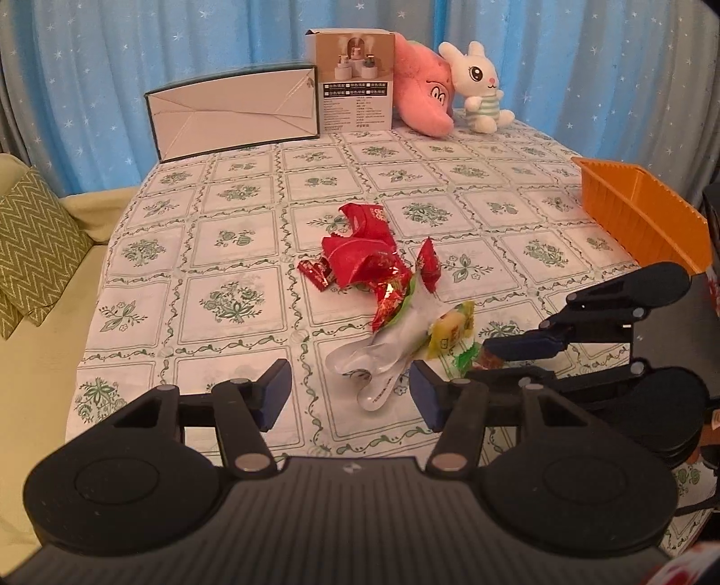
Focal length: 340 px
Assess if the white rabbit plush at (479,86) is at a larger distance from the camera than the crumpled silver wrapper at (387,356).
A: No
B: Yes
B
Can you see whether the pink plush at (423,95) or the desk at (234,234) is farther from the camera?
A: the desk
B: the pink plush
B
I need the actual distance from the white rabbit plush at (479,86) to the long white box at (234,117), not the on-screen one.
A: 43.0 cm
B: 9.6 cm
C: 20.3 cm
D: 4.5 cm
A
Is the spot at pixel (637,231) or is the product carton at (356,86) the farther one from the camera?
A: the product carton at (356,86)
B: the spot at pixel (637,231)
A
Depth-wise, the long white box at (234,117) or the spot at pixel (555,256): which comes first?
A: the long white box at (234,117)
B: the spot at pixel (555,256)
B
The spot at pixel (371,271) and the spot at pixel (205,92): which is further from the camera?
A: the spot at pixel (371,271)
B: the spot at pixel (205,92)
B
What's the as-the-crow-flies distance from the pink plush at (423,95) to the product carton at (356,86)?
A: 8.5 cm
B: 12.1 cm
B
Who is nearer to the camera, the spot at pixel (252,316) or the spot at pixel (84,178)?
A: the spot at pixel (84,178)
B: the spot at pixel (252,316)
B
